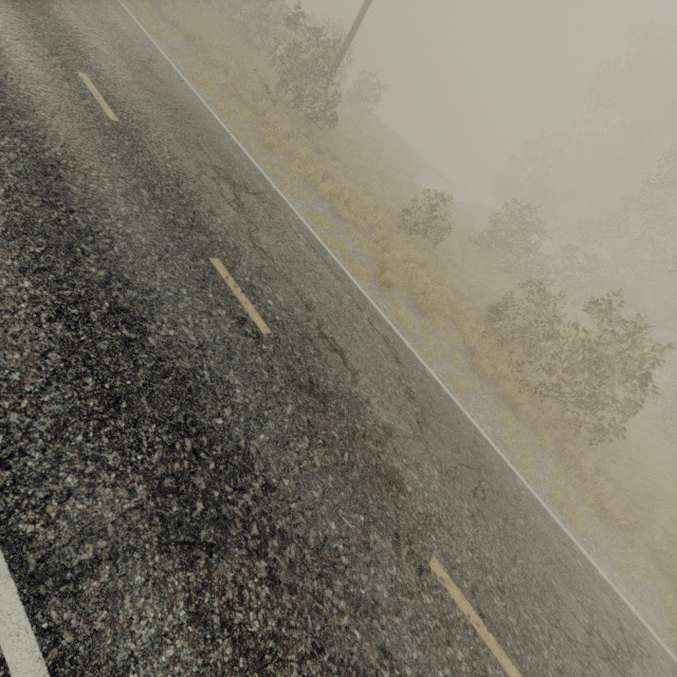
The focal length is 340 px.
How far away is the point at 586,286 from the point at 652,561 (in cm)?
1546

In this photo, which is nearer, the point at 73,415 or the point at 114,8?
the point at 73,415

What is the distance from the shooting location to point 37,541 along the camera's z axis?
281 centimetres

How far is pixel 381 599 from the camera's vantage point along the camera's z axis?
3.94 meters

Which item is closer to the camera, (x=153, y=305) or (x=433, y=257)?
(x=153, y=305)

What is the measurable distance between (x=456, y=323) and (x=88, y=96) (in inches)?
438

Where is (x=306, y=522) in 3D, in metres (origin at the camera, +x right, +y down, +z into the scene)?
(-0.38, 2.19, 4.03)

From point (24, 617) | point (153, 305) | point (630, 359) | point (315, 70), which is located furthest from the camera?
point (315, 70)

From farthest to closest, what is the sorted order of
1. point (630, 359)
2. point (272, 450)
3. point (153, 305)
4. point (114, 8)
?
point (114, 8) > point (630, 359) > point (153, 305) > point (272, 450)

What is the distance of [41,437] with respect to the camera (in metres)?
3.24

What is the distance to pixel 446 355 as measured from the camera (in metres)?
9.08

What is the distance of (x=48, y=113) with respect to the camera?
6078 mm

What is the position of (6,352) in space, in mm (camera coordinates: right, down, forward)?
(-3438, 148, 3510)

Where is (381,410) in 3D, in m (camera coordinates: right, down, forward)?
(0.76, 1.28, 5.98)

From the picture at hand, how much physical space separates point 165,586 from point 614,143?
3382 cm

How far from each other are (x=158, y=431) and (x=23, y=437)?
3.68 feet

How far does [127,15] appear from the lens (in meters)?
11.7

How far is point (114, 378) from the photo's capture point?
12.8 feet

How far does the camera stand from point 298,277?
7211mm

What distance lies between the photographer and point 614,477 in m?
9.45

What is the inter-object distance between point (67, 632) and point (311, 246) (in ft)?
24.8

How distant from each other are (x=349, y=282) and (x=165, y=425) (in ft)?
18.5
